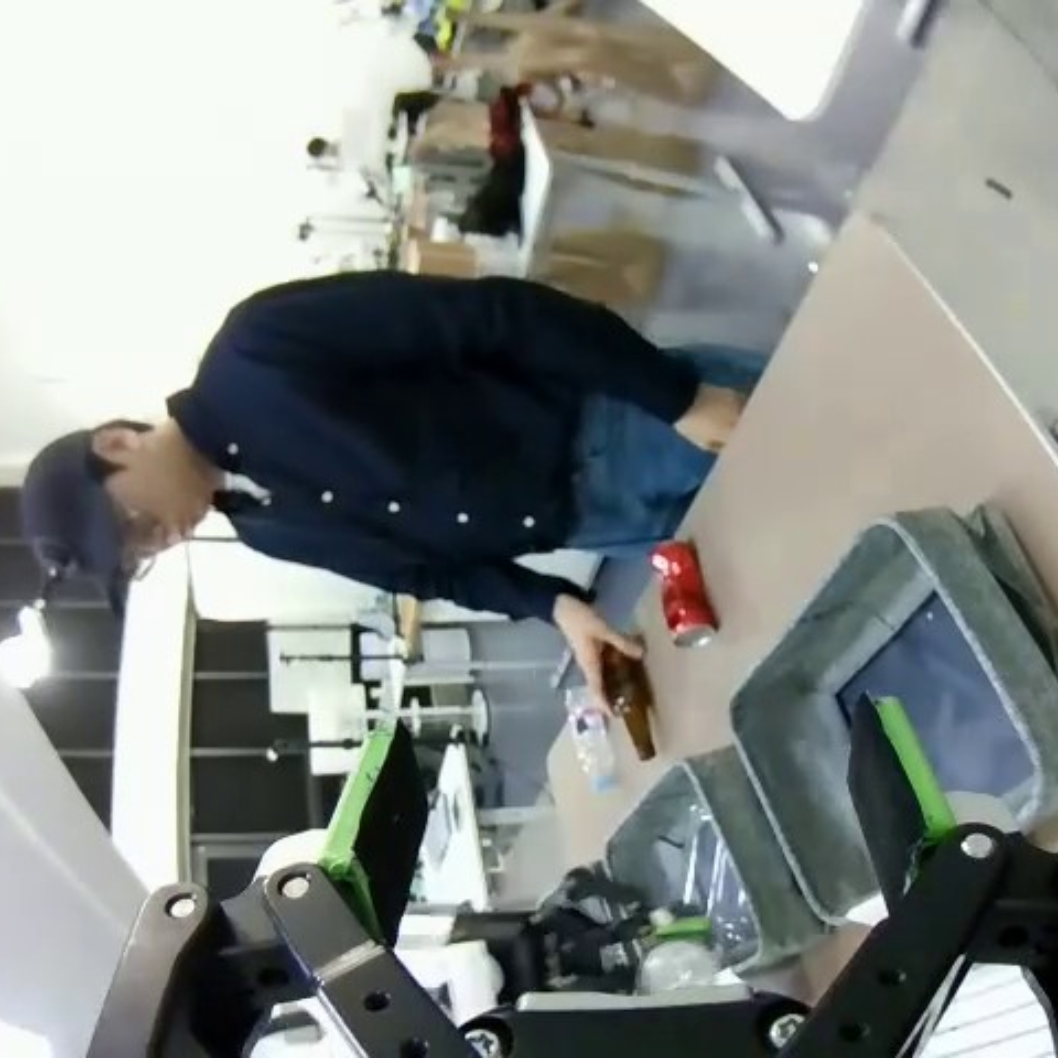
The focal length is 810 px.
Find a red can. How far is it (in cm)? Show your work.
Position in the image: (691, 622)
Endpoints: (667, 543), (698, 644)
Size in pixels = √((698 − 667)² + (644 − 543)²) = 106 px
Physical size ≈ 12.6 cm
Distance = focal length × physical size / size in pixels = 810 × 12.6 / 106 = 96.3 cm
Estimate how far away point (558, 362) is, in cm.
101.7
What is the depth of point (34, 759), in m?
2.750
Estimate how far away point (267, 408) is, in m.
0.921
